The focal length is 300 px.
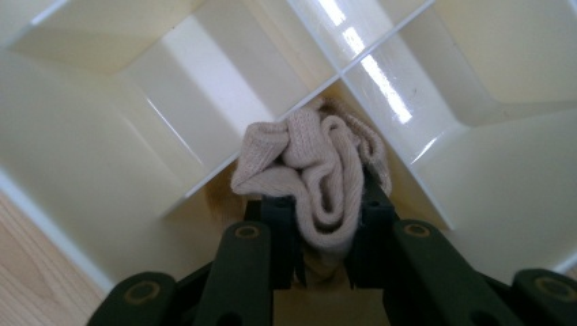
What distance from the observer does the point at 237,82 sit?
12.5 cm

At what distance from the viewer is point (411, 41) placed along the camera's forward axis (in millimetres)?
127

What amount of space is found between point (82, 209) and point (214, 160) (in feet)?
0.228

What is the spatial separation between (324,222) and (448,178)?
0.076 metres

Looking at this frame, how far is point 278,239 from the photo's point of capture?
7.3 cm

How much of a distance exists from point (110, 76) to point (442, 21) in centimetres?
14.0

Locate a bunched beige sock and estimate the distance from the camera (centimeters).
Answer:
(309,159), 7.9 centimeters

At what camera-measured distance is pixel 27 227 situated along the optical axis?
0.428 ft

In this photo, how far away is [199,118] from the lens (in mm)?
126

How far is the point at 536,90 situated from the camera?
4.29 inches

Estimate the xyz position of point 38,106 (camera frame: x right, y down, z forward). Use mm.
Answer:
(-59, -13, 70)

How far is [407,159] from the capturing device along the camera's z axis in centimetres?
13.2

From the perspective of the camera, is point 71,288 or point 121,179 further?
point 71,288

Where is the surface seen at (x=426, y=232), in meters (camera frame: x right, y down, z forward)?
(0.032, 0.016, 0.068)

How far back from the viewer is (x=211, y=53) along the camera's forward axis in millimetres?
123

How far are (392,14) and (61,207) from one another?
13.3cm

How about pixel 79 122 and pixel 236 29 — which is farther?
pixel 236 29

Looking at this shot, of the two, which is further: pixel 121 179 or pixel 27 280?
pixel 27 280
